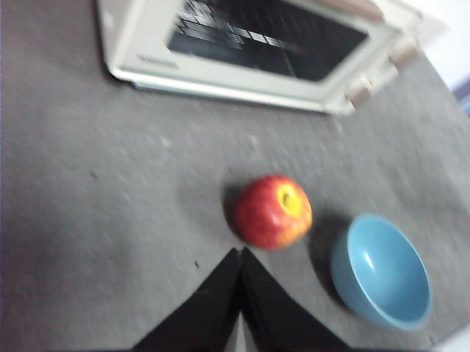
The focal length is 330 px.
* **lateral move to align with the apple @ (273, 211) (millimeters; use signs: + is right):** +30
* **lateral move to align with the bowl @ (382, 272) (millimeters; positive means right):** +174
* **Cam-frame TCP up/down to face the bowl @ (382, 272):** down
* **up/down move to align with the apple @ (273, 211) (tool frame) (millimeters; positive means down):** +69
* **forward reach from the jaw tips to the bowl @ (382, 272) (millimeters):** 242
